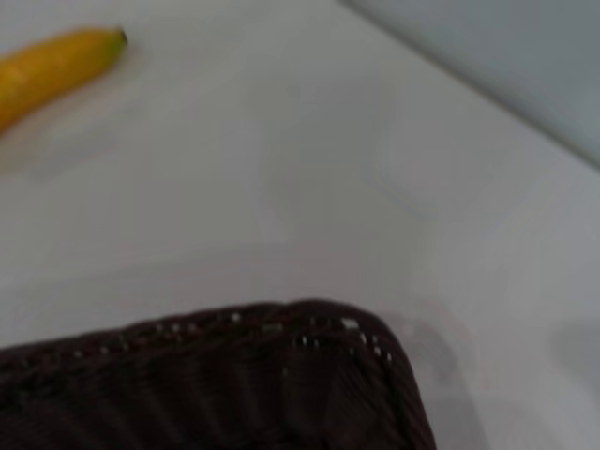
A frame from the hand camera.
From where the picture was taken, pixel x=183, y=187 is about 383 millimetres away.
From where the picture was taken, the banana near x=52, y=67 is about 394 millimetres away.
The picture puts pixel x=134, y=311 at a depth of 346 millimetres.
